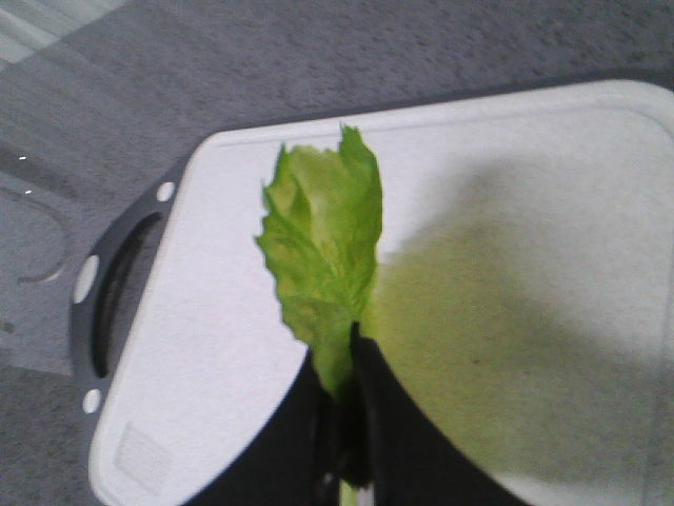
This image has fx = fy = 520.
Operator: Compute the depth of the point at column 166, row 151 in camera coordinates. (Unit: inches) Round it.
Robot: 16
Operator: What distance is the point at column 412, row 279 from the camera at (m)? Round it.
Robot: 0.21
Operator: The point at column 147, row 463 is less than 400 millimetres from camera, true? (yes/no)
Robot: Yes
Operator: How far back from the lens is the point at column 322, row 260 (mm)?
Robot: 109
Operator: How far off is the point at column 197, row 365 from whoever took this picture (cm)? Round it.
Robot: 28
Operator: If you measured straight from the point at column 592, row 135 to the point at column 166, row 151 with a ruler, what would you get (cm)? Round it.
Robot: 31
